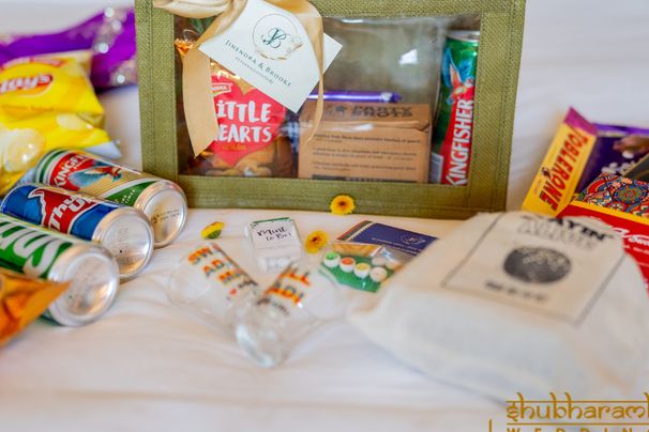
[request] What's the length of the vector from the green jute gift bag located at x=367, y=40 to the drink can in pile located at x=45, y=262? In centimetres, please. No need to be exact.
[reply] 39 cm
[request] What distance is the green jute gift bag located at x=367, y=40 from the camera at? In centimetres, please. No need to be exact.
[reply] 115 cm
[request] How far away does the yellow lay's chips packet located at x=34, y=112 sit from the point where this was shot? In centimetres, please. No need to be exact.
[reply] 120 cm
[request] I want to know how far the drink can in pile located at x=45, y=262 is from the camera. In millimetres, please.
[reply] 928 mm
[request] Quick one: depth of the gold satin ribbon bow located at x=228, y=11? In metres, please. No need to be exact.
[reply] 1.06 m
